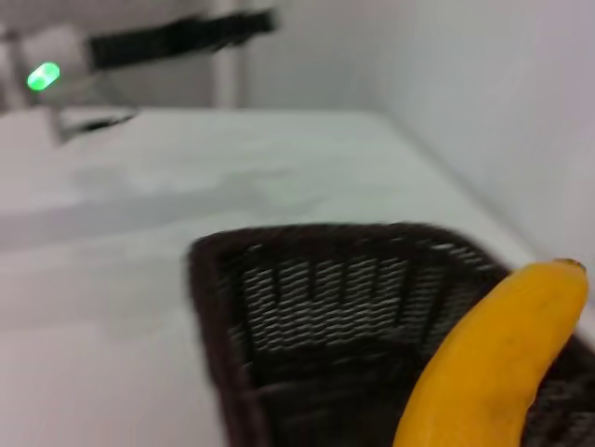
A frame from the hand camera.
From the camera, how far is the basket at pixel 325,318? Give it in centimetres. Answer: 53.0 centimetres
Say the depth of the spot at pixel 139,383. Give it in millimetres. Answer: 512 millimetres
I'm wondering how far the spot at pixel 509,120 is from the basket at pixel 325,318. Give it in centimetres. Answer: 44.9 centimetres
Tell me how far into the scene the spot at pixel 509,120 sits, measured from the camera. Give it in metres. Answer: 0.802 metres
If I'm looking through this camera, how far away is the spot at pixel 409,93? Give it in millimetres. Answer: 1023 millimetres
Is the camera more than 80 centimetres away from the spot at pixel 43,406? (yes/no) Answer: no
